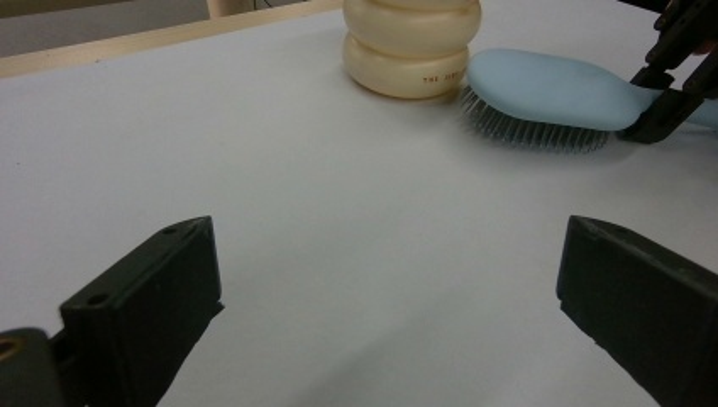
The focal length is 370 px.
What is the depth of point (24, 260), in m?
0.168
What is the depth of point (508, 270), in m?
0.178
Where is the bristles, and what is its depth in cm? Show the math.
Pixel: (530, 133)
Edge pixels: (464, 109), (593, 149)
Apparent size = √((593 - 464)² + (149 - 109)²) = 135 px
Real size ≈ 9.3 cm
Distance = focal length · real size / apparent size = 370 · 9.3 / 135 = 25.5 cm
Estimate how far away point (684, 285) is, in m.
0.062
